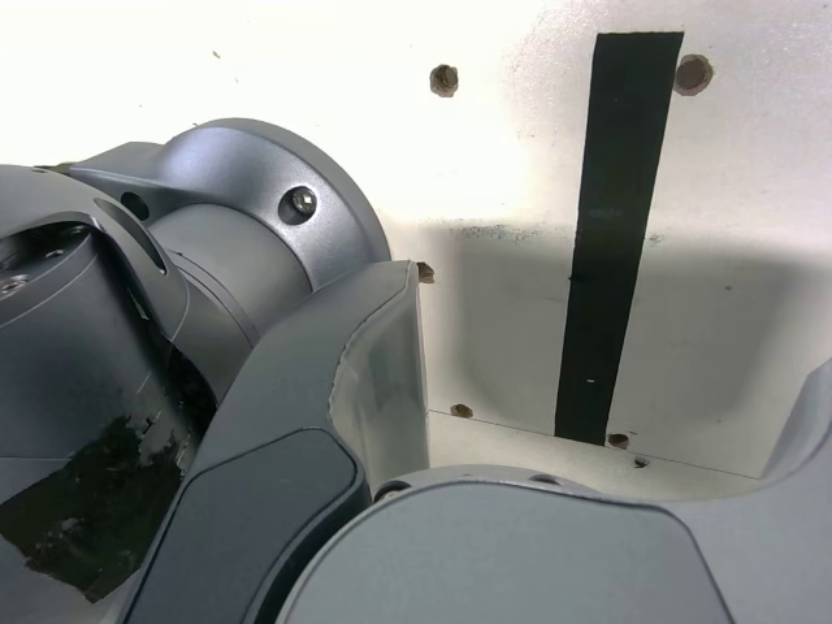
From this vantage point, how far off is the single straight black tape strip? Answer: about 15.5 cm
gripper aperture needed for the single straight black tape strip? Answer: about 2.0 cm
